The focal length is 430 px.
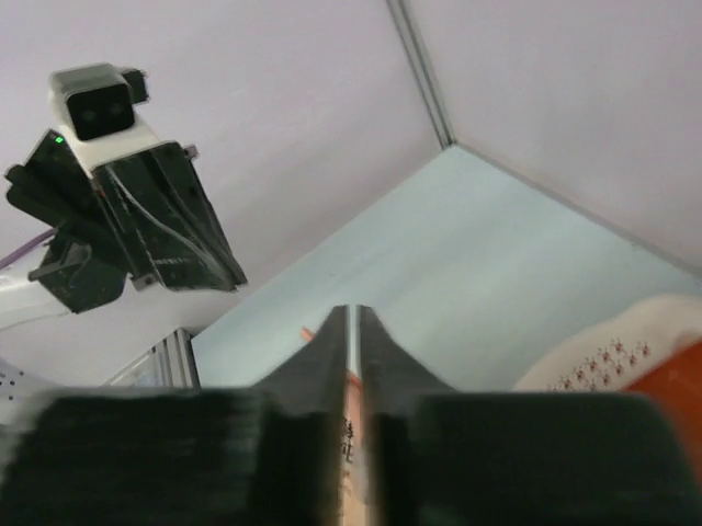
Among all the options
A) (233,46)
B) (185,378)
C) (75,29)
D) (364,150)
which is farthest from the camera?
(364,150)

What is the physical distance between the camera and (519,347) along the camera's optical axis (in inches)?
22.90

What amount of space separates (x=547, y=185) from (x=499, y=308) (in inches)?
9.89

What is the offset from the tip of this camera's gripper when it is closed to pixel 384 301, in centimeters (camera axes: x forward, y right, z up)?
(58.6, 5.0, -4.5)

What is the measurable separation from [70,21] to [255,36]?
0.26m

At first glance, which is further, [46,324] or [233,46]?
[46,324]

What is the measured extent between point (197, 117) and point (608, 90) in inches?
24.00

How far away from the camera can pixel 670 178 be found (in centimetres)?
49.8

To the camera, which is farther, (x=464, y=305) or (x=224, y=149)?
(x=224, y=149)

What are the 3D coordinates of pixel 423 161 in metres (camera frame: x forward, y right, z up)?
(0.965, 0.153, 0.234)

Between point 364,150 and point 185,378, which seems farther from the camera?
point 364,150

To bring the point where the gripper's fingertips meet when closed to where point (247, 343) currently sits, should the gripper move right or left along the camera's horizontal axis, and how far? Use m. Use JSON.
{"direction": "left", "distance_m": 0.026}

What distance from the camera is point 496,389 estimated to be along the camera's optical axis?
0.08 m

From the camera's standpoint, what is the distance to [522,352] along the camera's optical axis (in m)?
0.58

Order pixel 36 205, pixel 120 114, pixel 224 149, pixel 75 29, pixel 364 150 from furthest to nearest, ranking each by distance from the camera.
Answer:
pixel 364 150 → pixel 224 149 → pixel 75 29 → pixel 36 205 → pixel 120 114

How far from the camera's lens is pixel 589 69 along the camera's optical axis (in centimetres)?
49.9

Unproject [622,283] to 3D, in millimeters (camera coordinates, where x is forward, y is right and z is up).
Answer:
(575, 360, -24)

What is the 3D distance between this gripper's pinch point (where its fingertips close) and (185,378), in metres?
0.07

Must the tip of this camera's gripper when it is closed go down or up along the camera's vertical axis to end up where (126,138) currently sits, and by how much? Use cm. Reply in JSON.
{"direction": "up", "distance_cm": 10.6}

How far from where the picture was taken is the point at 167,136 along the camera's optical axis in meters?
0.72

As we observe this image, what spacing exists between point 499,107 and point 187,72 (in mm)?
512

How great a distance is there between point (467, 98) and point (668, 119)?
14.95 inches

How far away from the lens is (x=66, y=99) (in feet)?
0.88

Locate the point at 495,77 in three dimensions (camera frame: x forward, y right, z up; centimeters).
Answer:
(66.5, 21.7, 29.5)

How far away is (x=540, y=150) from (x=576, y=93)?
0.492ft

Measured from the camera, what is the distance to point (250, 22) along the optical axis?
0.68 m

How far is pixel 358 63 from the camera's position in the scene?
2.579ft
